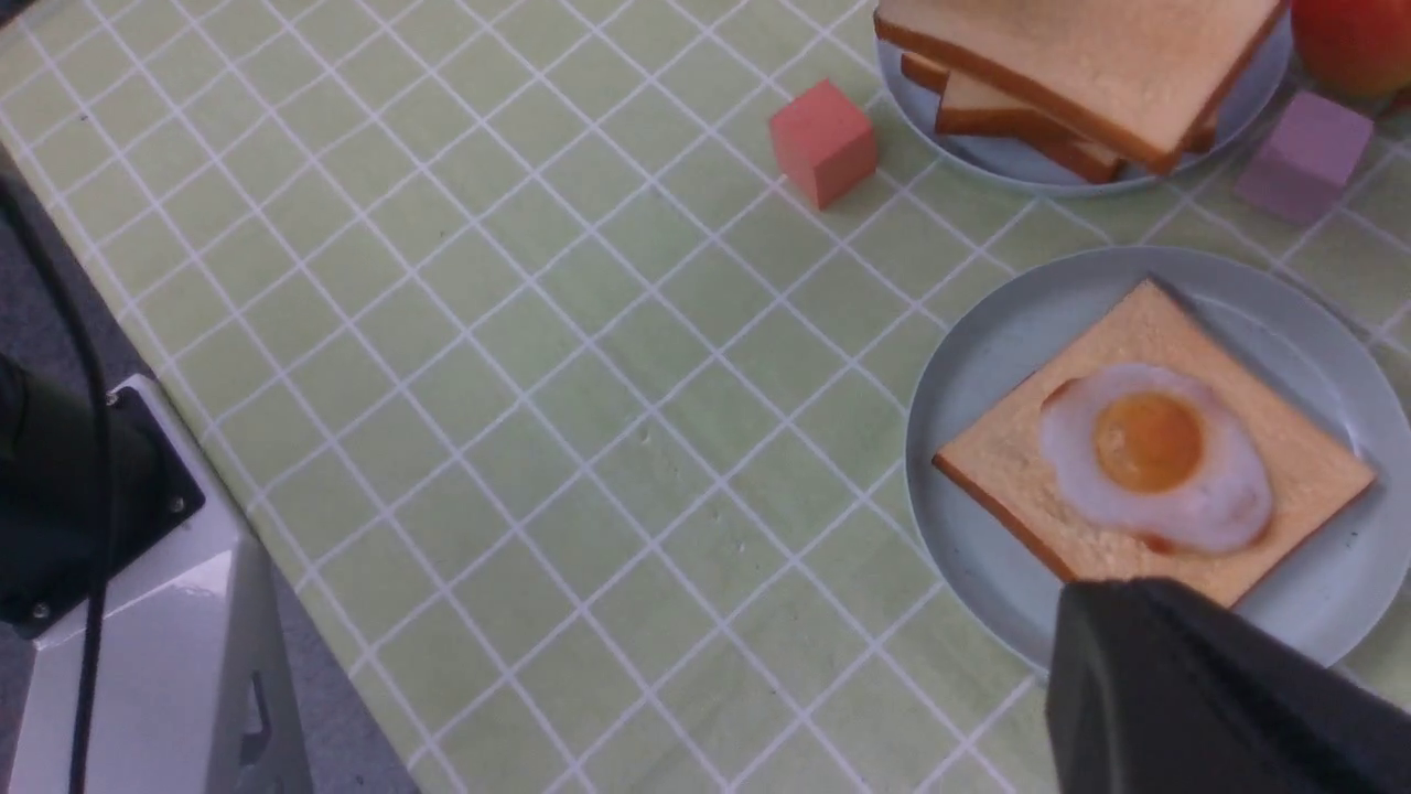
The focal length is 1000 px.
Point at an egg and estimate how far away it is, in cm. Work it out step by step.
Position in the image: (1153, 447)
Edges: (1130, 531), (1187, 376)
Apparent size = √((1187 - 1130)² + (531 - 376)²) = 165 px
Physical size ≈ 6.7 cm
Depth = focal length · physical size / apparent size = 1000 · 6.7 / 165 = 40.6 cm
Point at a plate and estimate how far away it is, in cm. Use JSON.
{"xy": [970, 365], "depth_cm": 42.9}
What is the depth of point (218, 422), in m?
0.484
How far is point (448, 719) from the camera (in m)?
0.411
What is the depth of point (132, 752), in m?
0.429
